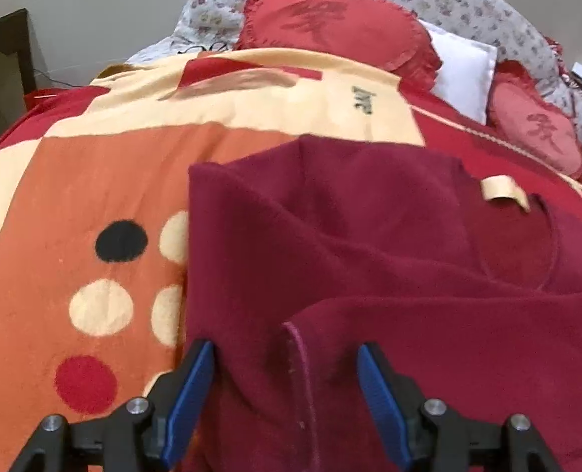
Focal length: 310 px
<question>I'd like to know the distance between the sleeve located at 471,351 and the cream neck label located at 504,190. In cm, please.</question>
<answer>My estimate is 12.2 cm.</answer>
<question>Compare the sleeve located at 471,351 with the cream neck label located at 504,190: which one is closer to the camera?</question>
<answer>The sleeve, by the look of it.</answer>
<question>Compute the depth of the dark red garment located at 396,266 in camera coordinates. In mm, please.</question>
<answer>Approximately 153 mm.</answer>
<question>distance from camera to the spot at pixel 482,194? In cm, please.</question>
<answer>Estimated at 19.1 cm.</answer>
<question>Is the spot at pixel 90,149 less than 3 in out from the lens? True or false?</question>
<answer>false</answer>
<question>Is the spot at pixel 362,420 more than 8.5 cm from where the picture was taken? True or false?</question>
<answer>true</answer>
